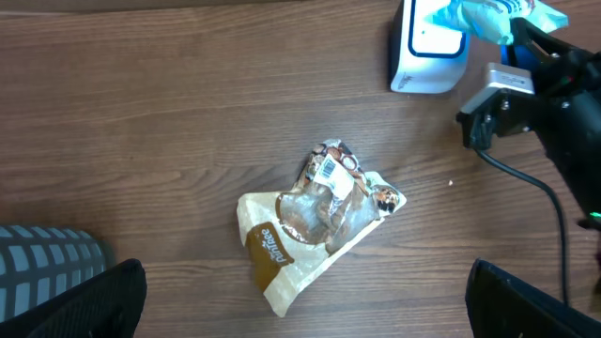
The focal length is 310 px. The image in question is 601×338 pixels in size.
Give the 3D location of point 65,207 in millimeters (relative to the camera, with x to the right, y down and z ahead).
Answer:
(-330, 51, 421)

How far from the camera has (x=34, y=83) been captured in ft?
1.469

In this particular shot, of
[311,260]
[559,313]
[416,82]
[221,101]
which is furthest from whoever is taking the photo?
[221,101]

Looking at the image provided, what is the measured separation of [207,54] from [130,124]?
15.0 centimetres

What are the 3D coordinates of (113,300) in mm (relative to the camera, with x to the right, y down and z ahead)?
(-49, 34, 78)

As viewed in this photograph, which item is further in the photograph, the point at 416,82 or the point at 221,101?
the point at 221,101

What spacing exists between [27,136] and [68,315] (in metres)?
0.514

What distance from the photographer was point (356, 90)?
0.446 meters

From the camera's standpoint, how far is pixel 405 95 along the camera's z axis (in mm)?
446

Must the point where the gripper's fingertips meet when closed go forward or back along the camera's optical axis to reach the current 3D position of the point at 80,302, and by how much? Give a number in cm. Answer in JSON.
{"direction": "back", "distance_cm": 2.8}

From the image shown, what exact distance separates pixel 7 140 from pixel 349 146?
492mm

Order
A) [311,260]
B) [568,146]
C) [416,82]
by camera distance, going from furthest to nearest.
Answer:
[416,82] > [311,260] > [568,146]

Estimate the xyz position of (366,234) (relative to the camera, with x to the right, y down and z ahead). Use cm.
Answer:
(8.8, 8.6, 41.4)

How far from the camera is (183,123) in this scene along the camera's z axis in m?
0.439

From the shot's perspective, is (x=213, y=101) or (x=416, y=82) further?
(x=213, y=101)

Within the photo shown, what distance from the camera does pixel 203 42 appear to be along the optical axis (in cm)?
45.7

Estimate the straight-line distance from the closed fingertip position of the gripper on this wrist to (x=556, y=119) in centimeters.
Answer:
28.2

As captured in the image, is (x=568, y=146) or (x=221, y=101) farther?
(x=221, y=101)

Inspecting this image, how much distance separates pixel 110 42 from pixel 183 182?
9.71 inches

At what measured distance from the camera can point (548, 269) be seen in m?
0.410

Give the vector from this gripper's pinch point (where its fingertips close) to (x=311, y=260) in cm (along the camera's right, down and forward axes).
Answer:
(1.2, 7.6, 27.7)

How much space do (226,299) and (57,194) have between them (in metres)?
0.279

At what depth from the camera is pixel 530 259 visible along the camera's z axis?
0.412m

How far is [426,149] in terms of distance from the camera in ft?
1.424

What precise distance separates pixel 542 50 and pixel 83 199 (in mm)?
573

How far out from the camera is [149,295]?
40.4 cm

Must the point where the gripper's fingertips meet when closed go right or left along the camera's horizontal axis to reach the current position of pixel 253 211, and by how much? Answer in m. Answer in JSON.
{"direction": "left", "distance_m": 0.058}
